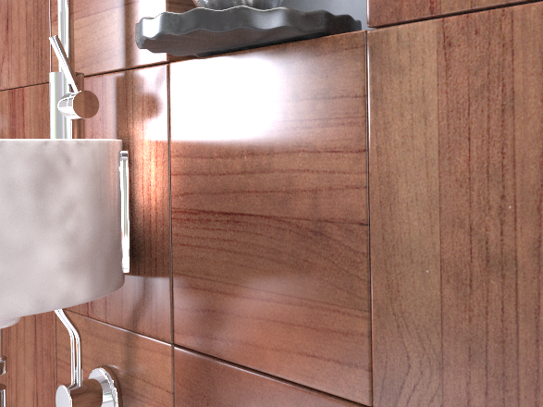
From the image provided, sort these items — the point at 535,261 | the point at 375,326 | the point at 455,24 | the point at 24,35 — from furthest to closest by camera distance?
the point at 24,35
the point at 375,326
the point at 455,24
the point at 535,261

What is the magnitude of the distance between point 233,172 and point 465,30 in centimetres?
32

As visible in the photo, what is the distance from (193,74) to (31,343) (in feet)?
1.92

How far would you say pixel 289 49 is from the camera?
29.7 inches

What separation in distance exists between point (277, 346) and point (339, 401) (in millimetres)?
91

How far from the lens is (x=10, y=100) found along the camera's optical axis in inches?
51.0

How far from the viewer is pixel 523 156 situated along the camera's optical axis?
560 millimetres

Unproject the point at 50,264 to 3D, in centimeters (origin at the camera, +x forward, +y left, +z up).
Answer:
(81, 21, -6)

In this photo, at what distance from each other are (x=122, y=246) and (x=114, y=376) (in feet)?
0.66

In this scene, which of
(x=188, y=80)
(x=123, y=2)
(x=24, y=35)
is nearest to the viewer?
(x=188, y=80)

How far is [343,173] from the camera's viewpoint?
70cm

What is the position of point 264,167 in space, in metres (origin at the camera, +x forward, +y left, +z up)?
(0.79, 0.01, 0.03)

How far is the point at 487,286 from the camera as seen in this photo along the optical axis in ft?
1.94

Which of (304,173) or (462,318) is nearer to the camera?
(462,318)

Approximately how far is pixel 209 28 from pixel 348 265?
0.24 metres

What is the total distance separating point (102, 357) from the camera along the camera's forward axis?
1084mm

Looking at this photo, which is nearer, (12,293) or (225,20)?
(225,20)

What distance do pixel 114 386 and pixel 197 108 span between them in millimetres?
383

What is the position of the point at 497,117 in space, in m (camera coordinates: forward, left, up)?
(0.57, -0.16, 0.06)

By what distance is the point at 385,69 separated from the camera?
0.66 meters

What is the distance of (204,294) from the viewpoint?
887mm

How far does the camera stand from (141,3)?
965 millimetres

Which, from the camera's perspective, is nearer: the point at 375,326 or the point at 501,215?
the point at 501,215
